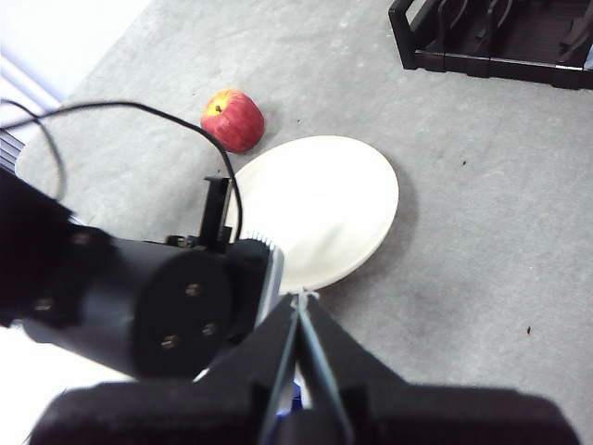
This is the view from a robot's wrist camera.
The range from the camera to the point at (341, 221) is 43.2 cm.
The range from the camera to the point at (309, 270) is 42.0 cm.
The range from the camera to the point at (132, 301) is 16.1 cm.
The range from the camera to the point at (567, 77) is 38.7 cm.
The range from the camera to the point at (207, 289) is 18.8 cm.
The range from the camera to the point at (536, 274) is 33.4 cm.
